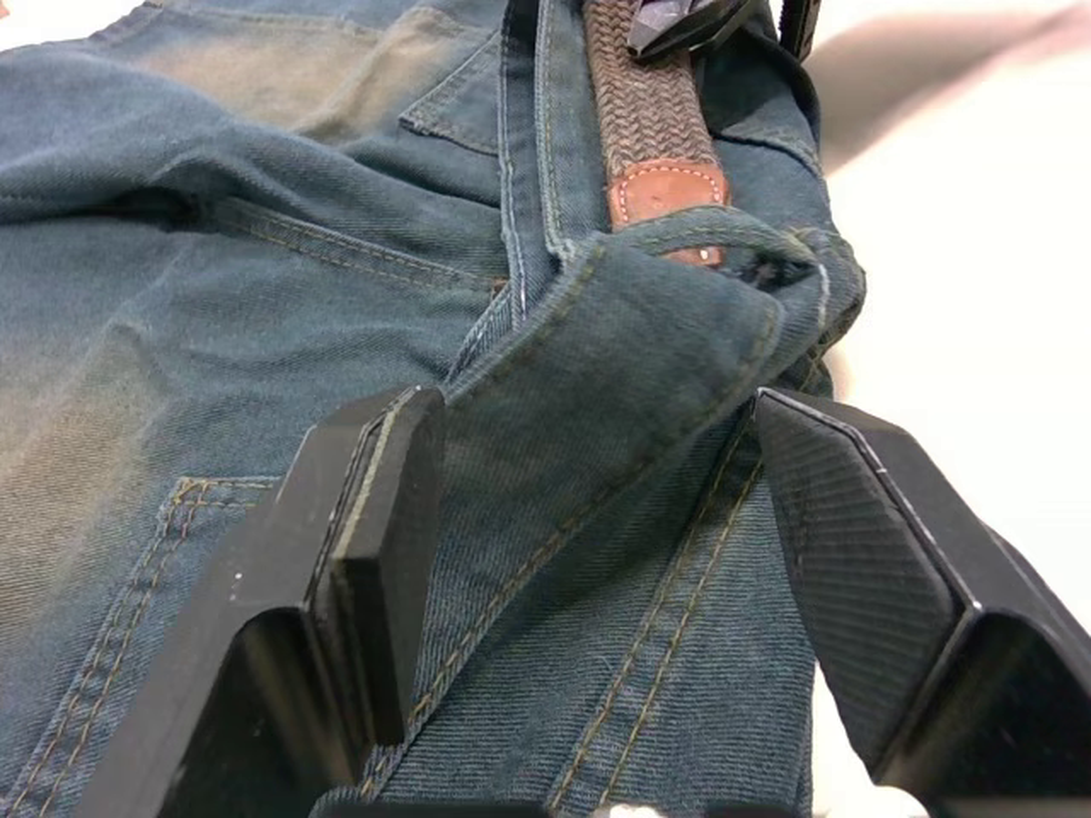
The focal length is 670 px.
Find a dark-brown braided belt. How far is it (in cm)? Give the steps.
Pixel: (648, 111)
Opposite edges: (601, 116), (697, 102)
Size in the image = √((697 − 601)² + (116 − 102)²) = 97 px
Real size ≈ 3.2 cm
Depth = focal length × real size / size in the image = 670 × 3.2 / 97 = 22.1 cm
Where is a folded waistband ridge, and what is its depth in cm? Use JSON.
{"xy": [623, 365], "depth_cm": 13.3}
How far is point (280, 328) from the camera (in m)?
0.204
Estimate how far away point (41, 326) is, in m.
0.215
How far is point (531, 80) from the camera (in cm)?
26.2
